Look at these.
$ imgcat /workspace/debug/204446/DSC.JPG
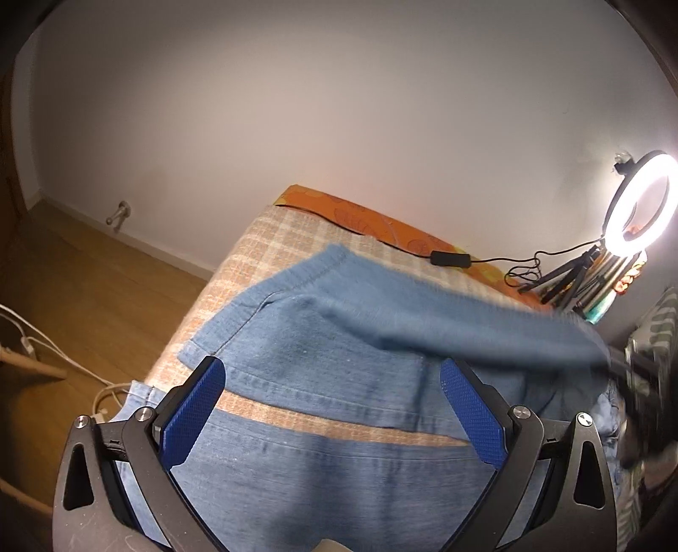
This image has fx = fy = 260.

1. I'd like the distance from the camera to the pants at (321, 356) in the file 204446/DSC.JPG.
20.6 centimetres.
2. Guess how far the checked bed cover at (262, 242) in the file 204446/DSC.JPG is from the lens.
Looks like 28.2 centimetres.
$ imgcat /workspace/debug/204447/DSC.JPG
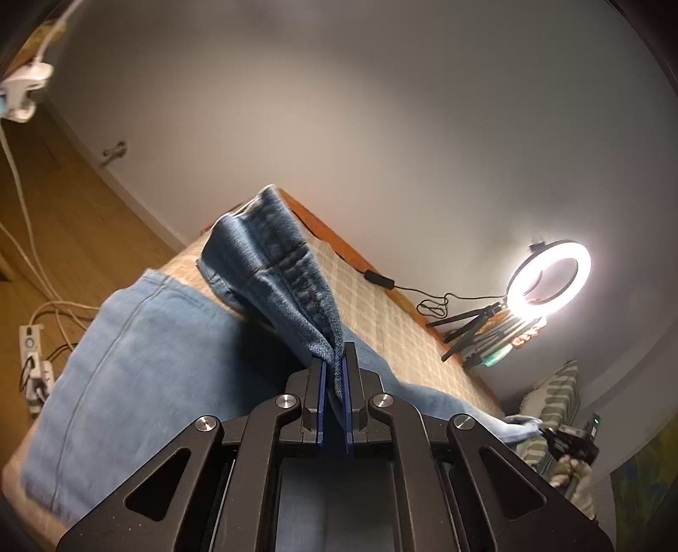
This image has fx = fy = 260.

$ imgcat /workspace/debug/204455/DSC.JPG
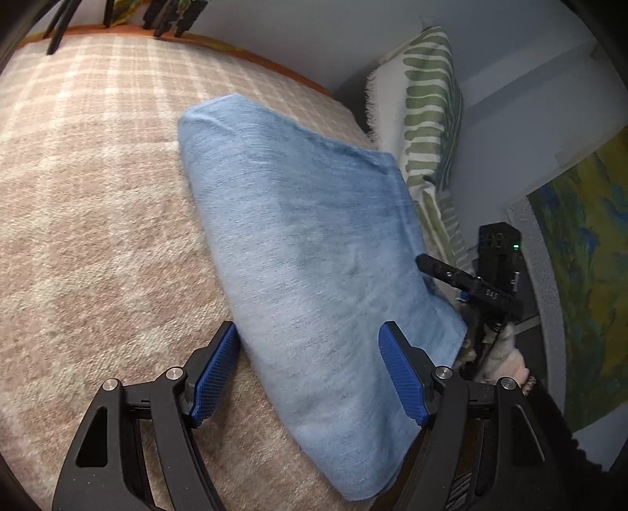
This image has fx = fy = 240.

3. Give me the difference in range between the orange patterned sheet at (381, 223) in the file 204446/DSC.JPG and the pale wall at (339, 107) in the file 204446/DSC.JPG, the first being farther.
It's 9.2 centimetres farther away.
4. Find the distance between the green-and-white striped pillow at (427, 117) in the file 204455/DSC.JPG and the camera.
About 46.3 centimetres from the camera.
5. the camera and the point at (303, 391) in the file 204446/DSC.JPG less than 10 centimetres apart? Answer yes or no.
No
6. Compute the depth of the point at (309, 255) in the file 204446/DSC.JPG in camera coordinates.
Maybe 29.0 centimetres.
